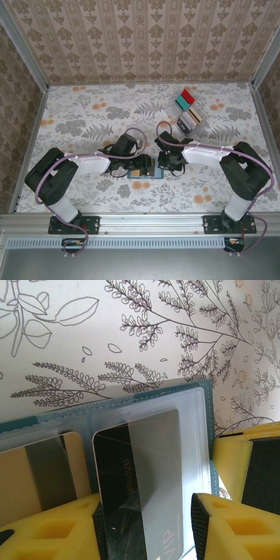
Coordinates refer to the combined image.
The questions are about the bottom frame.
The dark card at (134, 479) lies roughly 1.2 cm from the fingertips.
